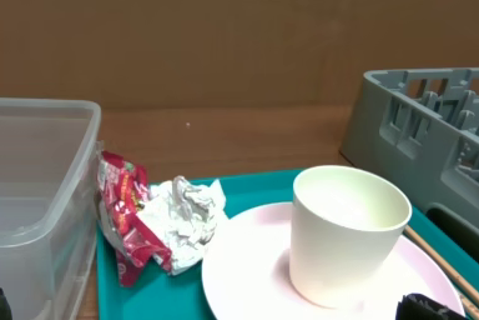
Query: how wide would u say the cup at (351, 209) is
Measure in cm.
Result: Probably around 6.6 cm.
